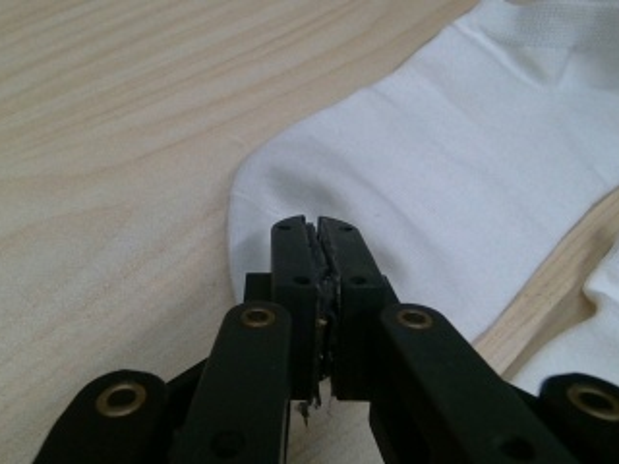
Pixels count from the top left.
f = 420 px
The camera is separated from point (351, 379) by 7.8 centimeters.
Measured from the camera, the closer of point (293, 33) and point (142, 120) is point (142, 120).
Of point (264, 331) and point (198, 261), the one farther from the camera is point (198, 261).
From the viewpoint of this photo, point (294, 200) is 11.3 centimeters away.
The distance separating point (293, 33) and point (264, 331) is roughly 13.1 centimeters.
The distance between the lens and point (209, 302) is 11.1 centimeters.
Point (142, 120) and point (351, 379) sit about 10.2 centimeters from each other.
